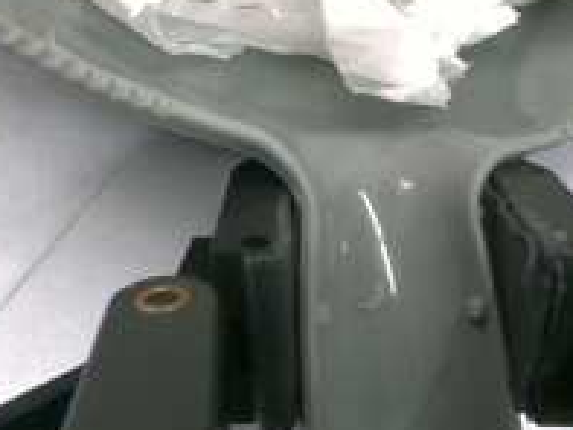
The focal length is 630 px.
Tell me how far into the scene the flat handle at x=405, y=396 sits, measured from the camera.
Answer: ~3.2 in
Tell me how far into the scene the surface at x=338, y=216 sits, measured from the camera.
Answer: ~3.8 in
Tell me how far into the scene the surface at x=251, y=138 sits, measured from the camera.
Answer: ~3.7 in
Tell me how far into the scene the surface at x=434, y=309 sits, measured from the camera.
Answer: ~3.4 in
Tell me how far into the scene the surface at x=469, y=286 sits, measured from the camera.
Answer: ~3.5 in
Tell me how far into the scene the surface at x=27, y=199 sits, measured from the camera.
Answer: ~4.4 in
